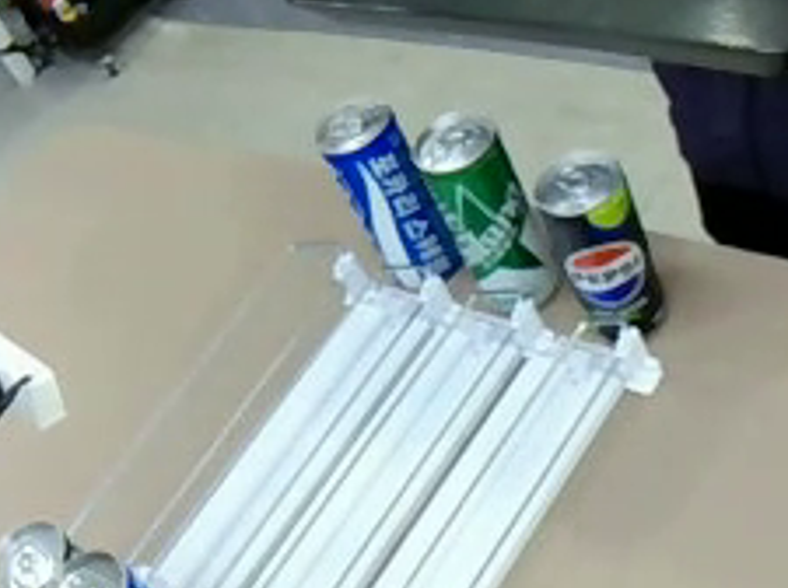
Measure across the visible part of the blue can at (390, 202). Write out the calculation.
Actual span ≈ 12.5 cm
Endpoints: (343, 107), (428, 276)
Span in the image = √((428 - 343)² + (276 - 107)²) = 189 px
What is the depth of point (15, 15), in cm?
296.4
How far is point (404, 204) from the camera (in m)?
0.794
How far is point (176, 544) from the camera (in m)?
0.777
